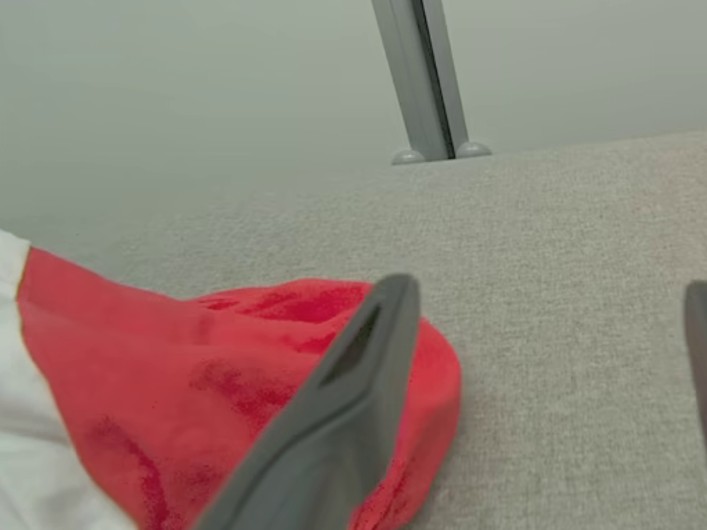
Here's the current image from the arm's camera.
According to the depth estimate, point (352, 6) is 26.0 inches from the camera.
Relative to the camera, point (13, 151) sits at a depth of 33.7 inches.
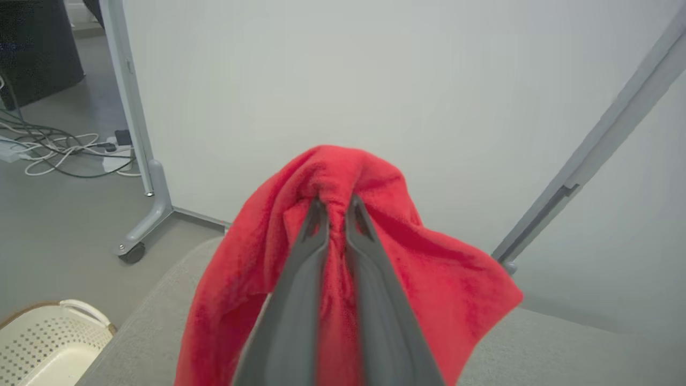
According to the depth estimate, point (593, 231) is 22.9 inches from the camera.
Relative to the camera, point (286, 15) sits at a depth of 18.5 inches.
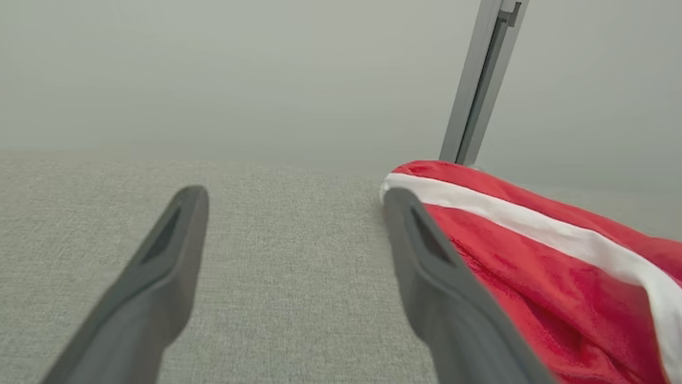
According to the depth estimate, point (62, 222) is 12.6 inches from the camera.
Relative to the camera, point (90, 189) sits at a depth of 14.4 inches.
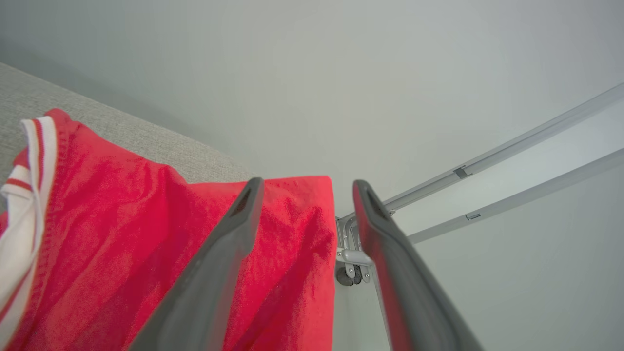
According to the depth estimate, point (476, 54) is 16.6 inches from the camera.
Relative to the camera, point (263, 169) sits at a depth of 24.6 inches.
